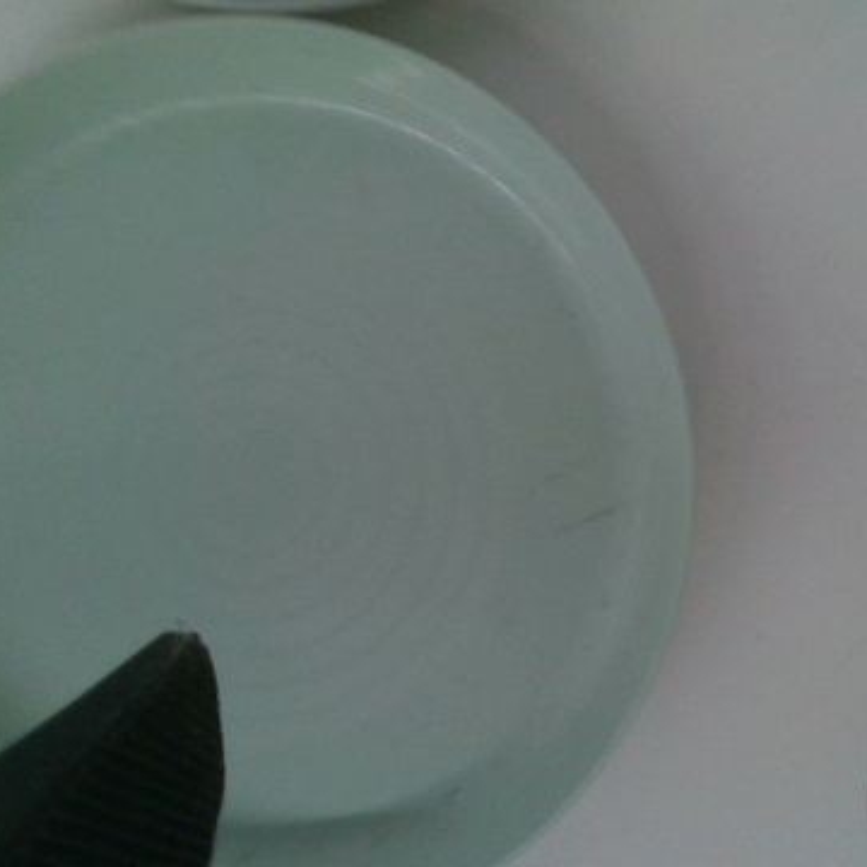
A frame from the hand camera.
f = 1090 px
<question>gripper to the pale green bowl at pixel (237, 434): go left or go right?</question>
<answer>Left.</answer>
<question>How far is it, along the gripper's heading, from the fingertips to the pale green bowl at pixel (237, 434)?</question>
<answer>12.1cm.</answer>
